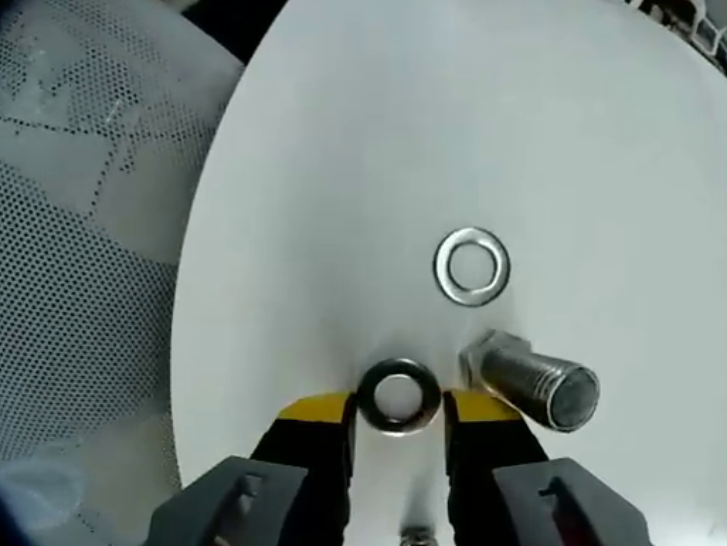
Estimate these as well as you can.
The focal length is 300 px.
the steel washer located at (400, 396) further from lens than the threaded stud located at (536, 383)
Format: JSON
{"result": true}
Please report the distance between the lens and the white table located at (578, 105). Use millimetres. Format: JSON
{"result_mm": 138}
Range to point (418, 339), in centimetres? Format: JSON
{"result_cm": 13.0}
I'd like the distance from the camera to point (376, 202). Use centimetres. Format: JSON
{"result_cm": 14.1}
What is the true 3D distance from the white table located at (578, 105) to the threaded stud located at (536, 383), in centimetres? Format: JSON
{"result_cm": 18.4}
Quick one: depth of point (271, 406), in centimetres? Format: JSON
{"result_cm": 13.3}
